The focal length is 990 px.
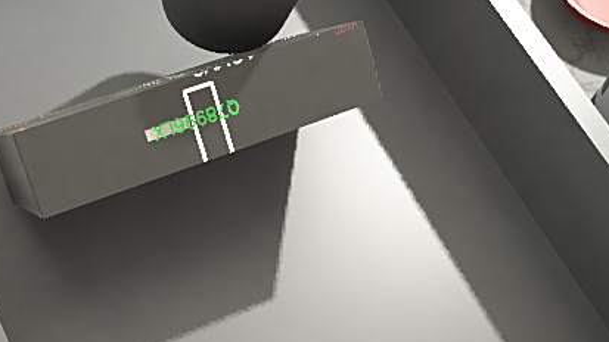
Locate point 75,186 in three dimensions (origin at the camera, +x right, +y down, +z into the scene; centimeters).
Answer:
(-9.4, 0.6, 40.0)

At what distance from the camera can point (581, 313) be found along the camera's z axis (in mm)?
500

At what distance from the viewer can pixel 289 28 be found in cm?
56.3

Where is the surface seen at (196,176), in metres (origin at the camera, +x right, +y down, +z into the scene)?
(-0.055, 0.003, 0.503)

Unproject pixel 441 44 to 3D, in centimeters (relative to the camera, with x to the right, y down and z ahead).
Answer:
(7.4, -6.8, 55.1)

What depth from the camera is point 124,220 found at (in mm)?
482

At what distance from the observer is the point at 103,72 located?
0.526 metres

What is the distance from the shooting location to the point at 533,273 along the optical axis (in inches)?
19.98

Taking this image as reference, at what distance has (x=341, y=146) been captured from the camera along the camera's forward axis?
52.8cm

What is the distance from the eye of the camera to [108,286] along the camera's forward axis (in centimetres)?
46.2

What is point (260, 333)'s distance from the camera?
46.4 centimetres

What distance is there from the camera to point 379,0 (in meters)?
0.586
